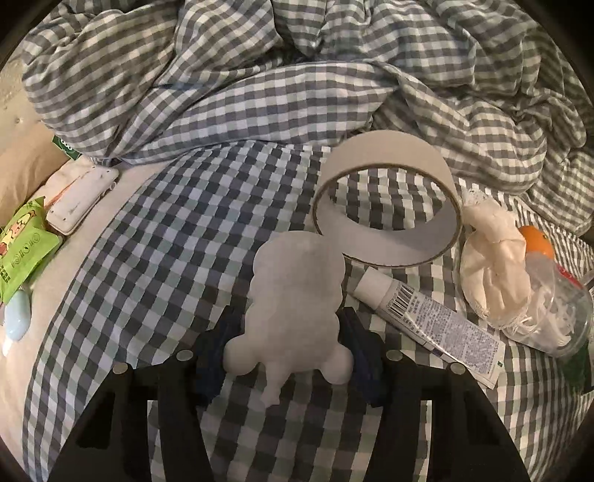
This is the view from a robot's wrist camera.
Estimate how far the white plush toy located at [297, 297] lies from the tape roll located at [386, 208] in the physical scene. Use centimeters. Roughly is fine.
Approx. 12 centimeters.

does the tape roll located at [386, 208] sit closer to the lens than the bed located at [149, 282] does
No.

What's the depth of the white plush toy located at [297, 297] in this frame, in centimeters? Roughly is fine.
Approx. 9 centimeters.

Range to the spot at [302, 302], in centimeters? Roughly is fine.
Approx. 9 centimeters.

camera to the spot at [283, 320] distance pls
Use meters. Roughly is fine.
Approx. 0.09 meters.

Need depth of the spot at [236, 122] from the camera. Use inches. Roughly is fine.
Approx. 7 inches.

